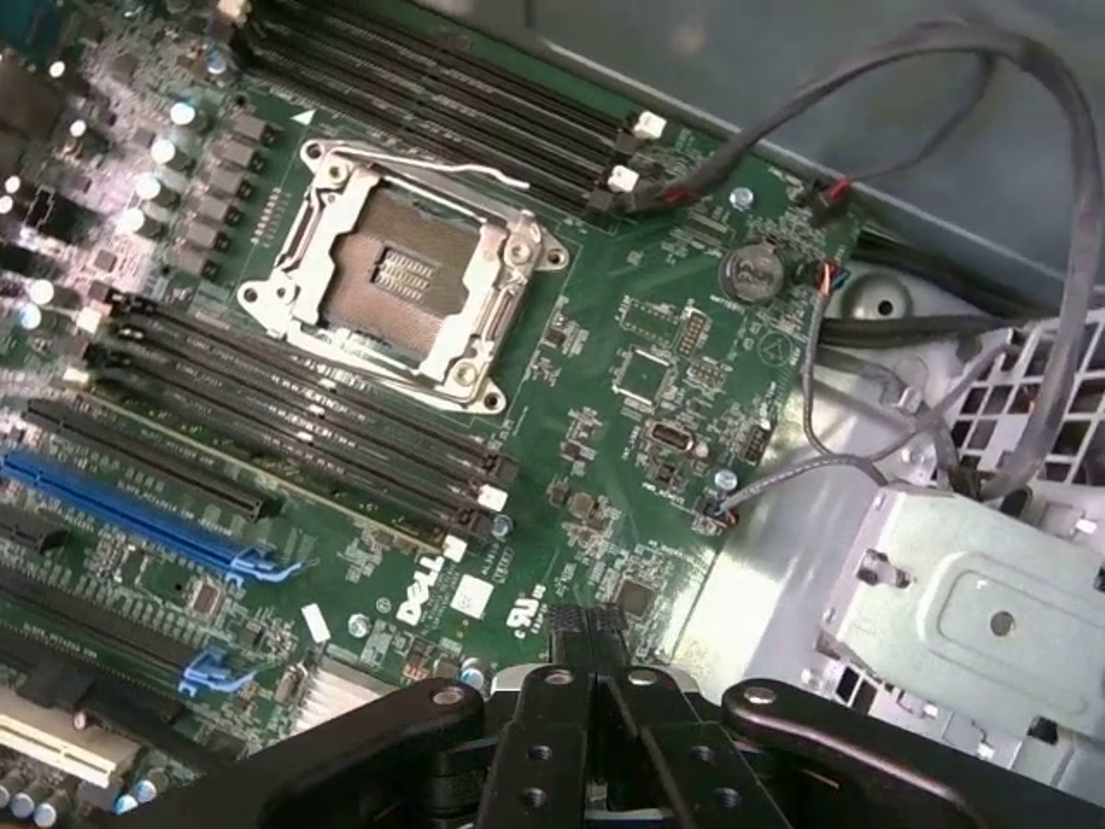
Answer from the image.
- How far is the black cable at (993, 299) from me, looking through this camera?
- 25.9 centimeters
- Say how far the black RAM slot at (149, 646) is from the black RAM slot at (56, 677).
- 2.7 centimeters
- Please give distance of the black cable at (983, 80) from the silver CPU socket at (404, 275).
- 17.9 centimeters
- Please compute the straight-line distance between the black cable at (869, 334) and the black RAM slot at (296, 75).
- 22.9 centimeters
